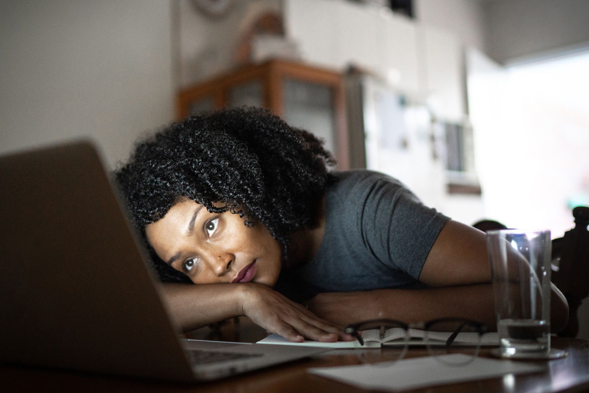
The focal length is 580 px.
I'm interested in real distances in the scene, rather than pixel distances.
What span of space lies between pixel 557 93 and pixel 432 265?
4.54 m

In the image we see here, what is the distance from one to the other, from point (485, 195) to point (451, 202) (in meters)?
0.87

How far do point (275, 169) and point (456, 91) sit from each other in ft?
12.0

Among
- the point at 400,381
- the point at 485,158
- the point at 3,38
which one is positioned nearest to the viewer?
the point at 400,381

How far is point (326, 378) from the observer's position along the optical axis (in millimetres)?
507

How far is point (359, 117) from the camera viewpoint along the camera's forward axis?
3.12m

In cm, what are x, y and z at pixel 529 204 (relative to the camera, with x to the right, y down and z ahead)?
(199, 6, 503)

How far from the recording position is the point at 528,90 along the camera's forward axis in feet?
16.6

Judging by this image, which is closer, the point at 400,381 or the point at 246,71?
the point at 400,381

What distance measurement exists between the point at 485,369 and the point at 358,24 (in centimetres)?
327

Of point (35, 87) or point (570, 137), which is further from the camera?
point (570, 137)

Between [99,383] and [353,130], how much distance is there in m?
2.71

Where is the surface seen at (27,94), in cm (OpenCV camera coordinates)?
(-120, -46, 256)

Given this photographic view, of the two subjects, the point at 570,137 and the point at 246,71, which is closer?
the point at 246,71

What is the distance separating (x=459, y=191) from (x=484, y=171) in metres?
0.70

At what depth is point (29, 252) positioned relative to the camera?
0.53 m

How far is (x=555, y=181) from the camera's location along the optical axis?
16.3ft

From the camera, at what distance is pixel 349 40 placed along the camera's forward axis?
3.48m

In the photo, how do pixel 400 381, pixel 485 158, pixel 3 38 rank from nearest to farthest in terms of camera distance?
1. pixel 400 381
2. pixel 3 38
3. pixel 485 158

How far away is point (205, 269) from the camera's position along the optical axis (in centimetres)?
103

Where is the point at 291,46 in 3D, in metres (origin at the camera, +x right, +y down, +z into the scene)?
(-0.01, -0.73, 2.84)

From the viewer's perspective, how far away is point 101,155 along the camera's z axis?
41cm

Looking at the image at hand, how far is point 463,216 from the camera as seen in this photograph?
13.3ft
